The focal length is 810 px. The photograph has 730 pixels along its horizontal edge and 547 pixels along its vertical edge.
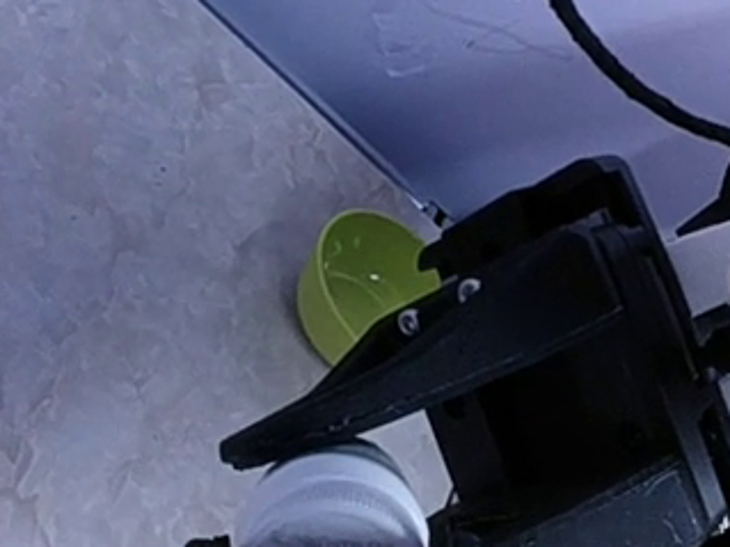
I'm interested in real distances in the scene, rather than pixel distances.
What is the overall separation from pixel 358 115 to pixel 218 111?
19.1cm

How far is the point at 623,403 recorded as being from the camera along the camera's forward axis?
0.527 ft

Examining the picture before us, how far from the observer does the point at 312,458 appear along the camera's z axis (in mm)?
116

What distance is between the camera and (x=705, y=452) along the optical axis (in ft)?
0.507

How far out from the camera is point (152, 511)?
370 millimetres

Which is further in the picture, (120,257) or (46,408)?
(120,257)

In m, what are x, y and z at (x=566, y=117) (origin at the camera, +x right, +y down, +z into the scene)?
(0.169, -0.127, 0.651)

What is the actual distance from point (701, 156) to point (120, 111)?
45.9 cm

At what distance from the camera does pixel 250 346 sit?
46.3 cm

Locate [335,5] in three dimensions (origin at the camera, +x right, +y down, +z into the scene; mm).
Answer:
(-24, -225, 654)

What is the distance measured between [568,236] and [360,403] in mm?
53

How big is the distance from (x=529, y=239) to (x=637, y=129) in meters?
0.507

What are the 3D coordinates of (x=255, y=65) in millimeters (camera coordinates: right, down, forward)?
(-84, -158, 599)

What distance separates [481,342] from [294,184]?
42.9 centimetres

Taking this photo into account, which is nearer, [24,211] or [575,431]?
[575,431]

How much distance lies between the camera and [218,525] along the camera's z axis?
388 mm

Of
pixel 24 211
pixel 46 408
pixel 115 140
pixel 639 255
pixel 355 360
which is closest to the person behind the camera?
pixel 355 360

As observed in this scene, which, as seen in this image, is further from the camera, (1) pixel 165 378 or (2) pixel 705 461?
(1) pixel 165 378

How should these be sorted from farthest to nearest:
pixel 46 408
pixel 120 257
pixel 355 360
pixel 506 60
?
pixel 506 60
pixel 120 257
pixel 46 408
pixel 355 360

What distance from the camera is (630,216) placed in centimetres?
17.5

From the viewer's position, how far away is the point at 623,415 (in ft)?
0.526

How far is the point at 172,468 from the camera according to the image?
15.33 inches

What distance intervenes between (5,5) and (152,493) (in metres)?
0.318
